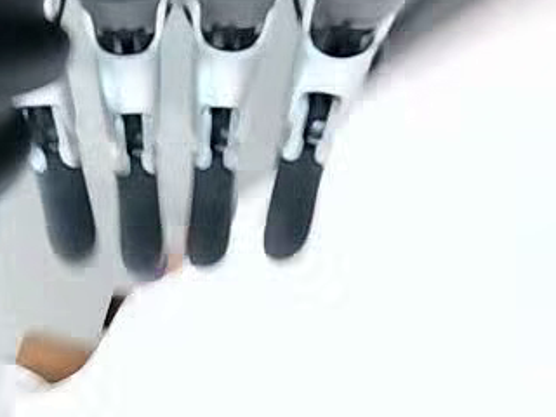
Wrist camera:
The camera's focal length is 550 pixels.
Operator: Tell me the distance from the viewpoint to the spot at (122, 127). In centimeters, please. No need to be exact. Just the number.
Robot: 14
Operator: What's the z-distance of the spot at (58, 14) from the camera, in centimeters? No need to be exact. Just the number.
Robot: 11
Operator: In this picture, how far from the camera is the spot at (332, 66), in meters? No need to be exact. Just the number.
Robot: 0.13
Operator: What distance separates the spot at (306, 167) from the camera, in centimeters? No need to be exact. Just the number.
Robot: 15
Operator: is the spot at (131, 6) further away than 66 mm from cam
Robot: Yes.
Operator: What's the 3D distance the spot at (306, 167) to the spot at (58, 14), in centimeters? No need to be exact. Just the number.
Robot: 7
